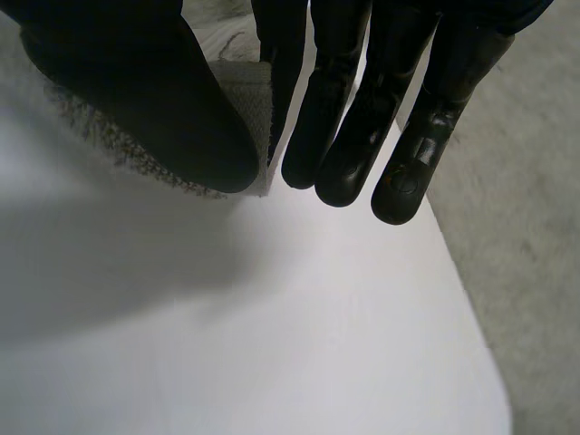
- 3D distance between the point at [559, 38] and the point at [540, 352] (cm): 45.2
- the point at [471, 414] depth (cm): 45.1
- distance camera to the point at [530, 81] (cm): 51.3
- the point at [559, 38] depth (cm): 49.0
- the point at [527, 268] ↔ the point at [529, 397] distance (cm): 20.0
